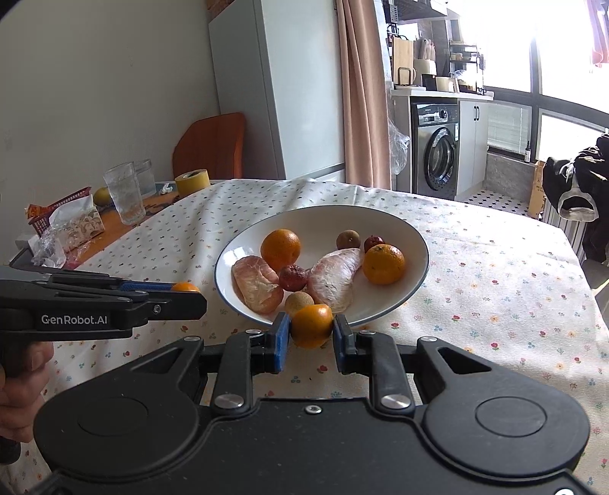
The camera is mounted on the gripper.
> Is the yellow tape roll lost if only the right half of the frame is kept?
yes
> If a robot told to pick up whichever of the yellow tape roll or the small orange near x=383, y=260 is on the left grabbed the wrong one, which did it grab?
the small orange
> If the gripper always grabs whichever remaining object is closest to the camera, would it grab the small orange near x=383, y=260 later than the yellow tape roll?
no
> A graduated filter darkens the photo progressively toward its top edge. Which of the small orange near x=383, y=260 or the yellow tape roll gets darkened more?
the yellow tape roll
